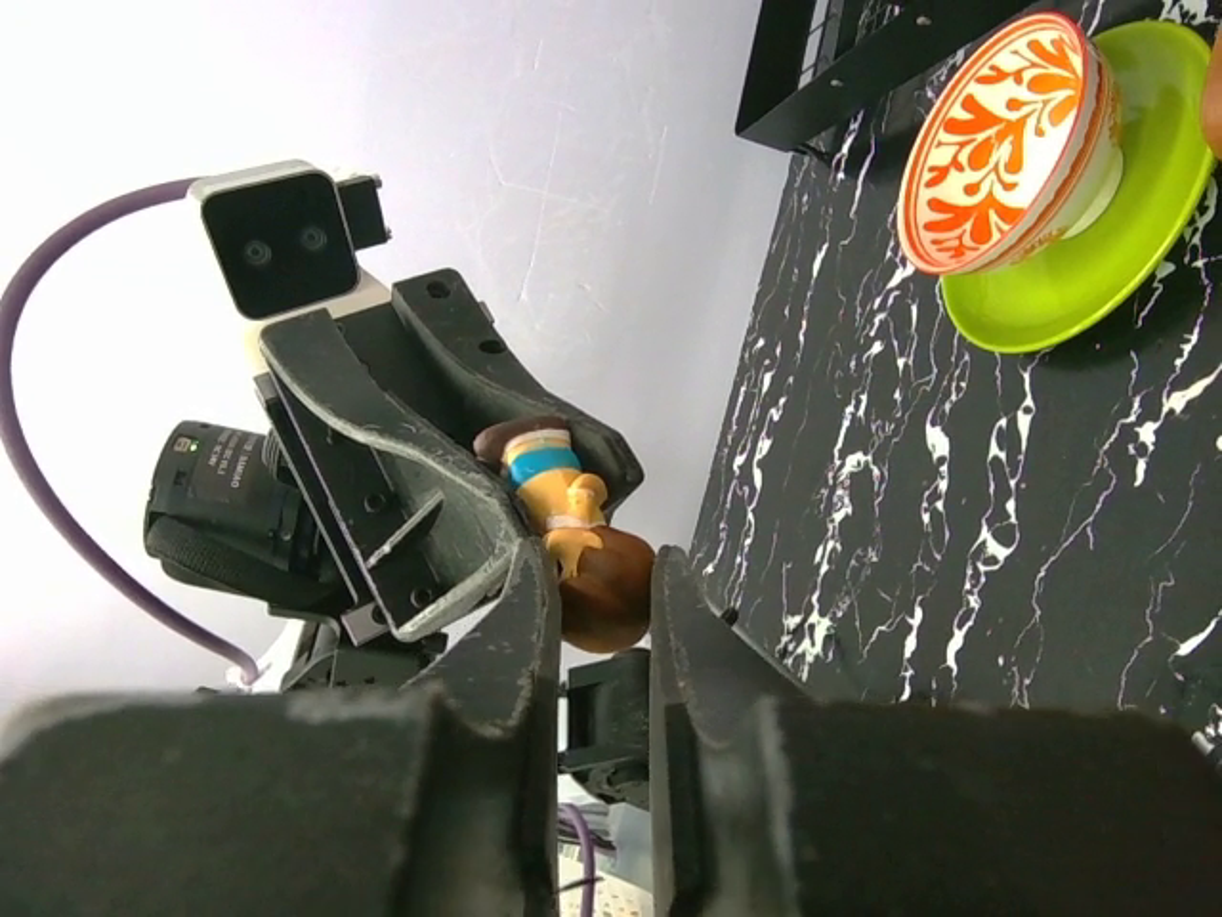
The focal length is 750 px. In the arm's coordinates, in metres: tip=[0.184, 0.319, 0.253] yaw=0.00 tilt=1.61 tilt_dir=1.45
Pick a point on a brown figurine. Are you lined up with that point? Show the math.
Brown figurine: pixel (604, 564)
Going straight down, the gripper lands at: (609, 564)
Gap right in the image ≈ 0.008 m
Gap up in the image ≈ -0.007 m
Image right, in the arm's axes = (cos(yaw), sin(yaw)) = (cos(0.00), sin(0.00)) = (1.000, 0.000)
Image up, in the arm's axes = (-sin(yaw), cos(yaw)) = (0.000, 1.000)
Move = gap right × image right + gap up × image up = 0.008 × (1.000, 0.000) + (-0.007) × (0.000, 1.000) = (0.008, -0.007) m
New position = tip + move = (0.184, 0.319) + (0.008, -0.007) = (0.192, 0.312) m
Length of the move = √(0.008² + (-0.007)²) = 0.011 m
Lined up (within 0.02 m)? 0.011 < 0.02, so yes
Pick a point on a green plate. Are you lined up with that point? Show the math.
Green plate: pixel (1024, 306)
Going straight down, the gripper lands at: (609, 564)
Gap right in the image ≈ -0.008 m (measured in the arm's xy plane; from this camera angle, the point appears right of the landing spot)
Gap up in the image ≈ 0.226 m
Image right, in the arm's axes = (cos(yaw), sin(yaw)) = (cos(0.00), sin(0.00)) = (1.000, 0.000)
Image up, in the arm's axes = (-sin(yaw), cos(yaw)) = (0.000, 1.000)
Move = gap right × image right + gap up × image up = -0.008 × (1.000, 0.000) + 0.226 × (0.000, 1.000) = (-0.008, 0.226) m
New position = tip + move = (0.184, 0.319) + (-0.008, 0.226) = (0.176, 0.545) m
Length of the move = √((-0.008)² + 0.226²) = 0.226 m
Lined up (within 0.02 m)? 0.226 ≥ 0.02, so no
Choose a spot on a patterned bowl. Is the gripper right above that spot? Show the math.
Patterned bowl: pixel (1016, 163)
Going straight down, the gripper lands at: (609, 564)
Gap right in the image ≈ 0.040 m
Gap up in the image ≈ 0.280 m
Image right, in the arm's axes = (cos(yaw), sin(yaw)) = (cos(0.00), sin(0.00)) = (1.000, 0.000)
Image up, in the arm's axes = (-sin(yaw), cos(yaw)) = (0.000, 1.000)
Move = gap right × image right + gap up × image up = 0.040 × (1.000, 0.000) + 0.280 × (0.000, 1.000) = (0.040, 0.280) m
New position = tip + move = (0.184, 0.319) + (0.040, 0.280) = (0.224, 0.599) m
Length of the move = √(0.040² + 0.280²) = 0.283 m
Lined up (within 0.02 m)? 0.283 ≥ 0.02, so no
